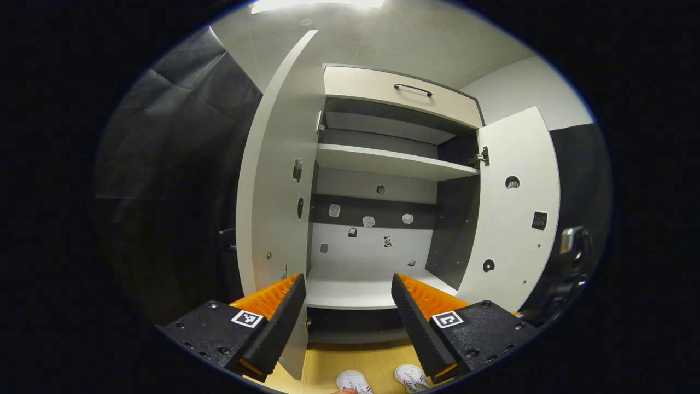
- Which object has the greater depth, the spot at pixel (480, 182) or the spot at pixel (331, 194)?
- the spot at pixel (331, 194)
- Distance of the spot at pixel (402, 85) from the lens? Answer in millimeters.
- 367 mm
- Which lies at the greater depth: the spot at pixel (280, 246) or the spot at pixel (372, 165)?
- the spot at pixel (372, 165)
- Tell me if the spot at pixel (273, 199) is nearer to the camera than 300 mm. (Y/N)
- Y
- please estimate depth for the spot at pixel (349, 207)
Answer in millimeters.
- 640 mm
